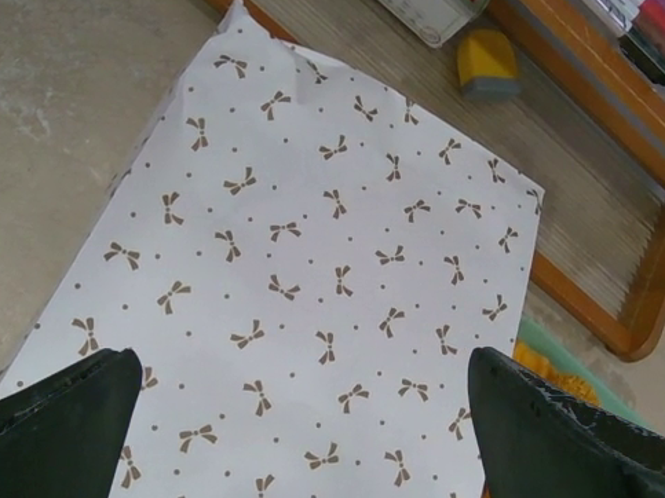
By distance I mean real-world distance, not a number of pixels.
Between pixel x=635, y=410 and pixel x=143, y=110, the distance is 45.9 centimeters.
Measured in 3D, the distance from pixel x=201, y=319 to pixel x=291, y=28 is 24.4 centimeters.
Relative to the camera, pixel x=291, y=28 sits at a depth of 43.8 centimeters.
The distance separating pixel x=435, y=182 and pixel x=357, y=121 is roughly 6.3 centimeters.
The camera is separated from pixel x=223, y=207 by 31.9 centimeters.
